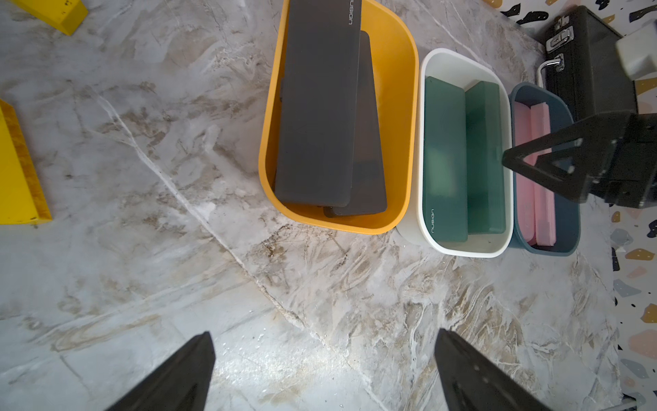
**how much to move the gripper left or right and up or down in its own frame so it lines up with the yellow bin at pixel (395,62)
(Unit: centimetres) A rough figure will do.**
9 right, 12 up

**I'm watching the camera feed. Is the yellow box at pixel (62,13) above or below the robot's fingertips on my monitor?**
above

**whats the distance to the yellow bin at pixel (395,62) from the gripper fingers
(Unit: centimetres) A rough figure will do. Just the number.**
32

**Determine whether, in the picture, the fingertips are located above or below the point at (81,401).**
above

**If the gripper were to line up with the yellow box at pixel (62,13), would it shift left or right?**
left

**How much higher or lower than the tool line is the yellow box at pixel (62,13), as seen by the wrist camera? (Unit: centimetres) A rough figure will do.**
14 up

